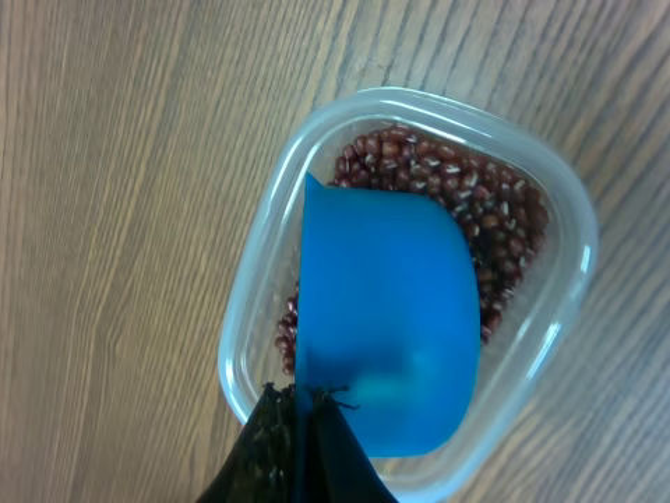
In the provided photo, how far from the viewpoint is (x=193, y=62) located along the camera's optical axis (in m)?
0.255

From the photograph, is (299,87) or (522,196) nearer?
(522,196)

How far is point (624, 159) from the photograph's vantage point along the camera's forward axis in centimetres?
20.2

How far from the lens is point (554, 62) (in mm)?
202

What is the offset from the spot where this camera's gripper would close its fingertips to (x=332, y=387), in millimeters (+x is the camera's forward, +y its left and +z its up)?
(5, -5, 4)

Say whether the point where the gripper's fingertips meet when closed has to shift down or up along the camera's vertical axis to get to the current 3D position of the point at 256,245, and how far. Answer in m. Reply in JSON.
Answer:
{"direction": "up", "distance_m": 0.037}

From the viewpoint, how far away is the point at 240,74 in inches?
9.75

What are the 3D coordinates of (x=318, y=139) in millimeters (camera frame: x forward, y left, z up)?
(173, 6, 43)

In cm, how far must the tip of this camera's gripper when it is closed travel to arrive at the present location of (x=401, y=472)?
12.1

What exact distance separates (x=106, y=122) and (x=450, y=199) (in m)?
0.226

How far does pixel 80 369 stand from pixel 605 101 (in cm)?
37.7

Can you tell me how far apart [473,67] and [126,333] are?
0.909ft

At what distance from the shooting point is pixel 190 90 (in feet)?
0.850

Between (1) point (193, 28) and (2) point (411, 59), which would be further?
(1) point (193, 28)

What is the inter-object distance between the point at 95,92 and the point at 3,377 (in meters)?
0.267

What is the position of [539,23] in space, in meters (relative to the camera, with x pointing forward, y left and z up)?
(0.200, -0.089, 0.099)

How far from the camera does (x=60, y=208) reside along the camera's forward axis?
0.310m

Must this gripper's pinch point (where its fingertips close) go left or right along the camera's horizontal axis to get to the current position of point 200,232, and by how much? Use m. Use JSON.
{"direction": "left", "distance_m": 0.078}

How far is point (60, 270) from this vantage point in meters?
0.323

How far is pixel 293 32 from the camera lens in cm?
23.3

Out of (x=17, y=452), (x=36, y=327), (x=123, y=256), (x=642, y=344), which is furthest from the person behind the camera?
(x=17, y=452)

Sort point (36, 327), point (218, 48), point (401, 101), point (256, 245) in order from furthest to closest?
point (36, 327) → point (218, 48) → point (256, 245) → point (401, 101)

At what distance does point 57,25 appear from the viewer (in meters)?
0.278

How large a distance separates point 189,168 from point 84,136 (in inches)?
3.33

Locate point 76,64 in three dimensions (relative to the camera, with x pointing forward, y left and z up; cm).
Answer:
(28.0, 16.7, 12.1)

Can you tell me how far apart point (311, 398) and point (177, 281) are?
0.746ft

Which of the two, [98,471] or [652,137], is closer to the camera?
[652,137]
